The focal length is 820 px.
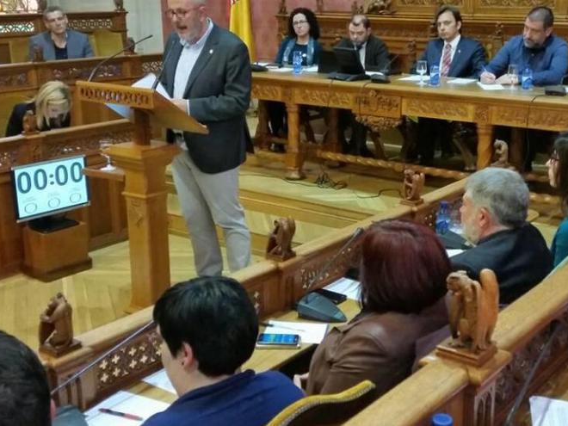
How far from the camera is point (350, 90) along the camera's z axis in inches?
222

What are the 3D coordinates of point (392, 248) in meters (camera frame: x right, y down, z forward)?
(0.26, 0.09, 1.99)

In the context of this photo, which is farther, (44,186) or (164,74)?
(44,186)

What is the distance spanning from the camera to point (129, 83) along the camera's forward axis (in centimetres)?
686

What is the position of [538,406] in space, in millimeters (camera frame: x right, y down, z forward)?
(616, 469, 1996)

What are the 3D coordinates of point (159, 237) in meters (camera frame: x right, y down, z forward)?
(-0.55, 0.11, 3.60)

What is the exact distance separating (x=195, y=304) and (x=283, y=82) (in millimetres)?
4473

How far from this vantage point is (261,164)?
257 inches

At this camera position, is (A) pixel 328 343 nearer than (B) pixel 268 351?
Yes

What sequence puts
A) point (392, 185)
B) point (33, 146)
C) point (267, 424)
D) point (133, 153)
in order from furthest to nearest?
point (392, 185)
point (33, 146)
point (133, 153)
point (267, 424)

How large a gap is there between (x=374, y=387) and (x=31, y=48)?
19.3 ft

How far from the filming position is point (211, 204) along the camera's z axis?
3.76 metres

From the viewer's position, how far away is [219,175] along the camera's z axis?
12.1ft

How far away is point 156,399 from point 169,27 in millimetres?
8684

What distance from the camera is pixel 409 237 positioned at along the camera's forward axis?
2010mm

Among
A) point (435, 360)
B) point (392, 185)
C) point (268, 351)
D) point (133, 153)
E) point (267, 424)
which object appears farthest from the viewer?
point (392, 185)

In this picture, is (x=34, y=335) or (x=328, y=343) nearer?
(x=328, y=343)

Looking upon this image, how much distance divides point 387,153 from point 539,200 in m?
1.86

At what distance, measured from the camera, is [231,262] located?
3.92 metres

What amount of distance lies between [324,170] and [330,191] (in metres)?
0.57

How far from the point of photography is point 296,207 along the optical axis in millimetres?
5536

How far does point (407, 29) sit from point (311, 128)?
5.29 ft

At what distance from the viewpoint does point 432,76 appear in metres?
5.49
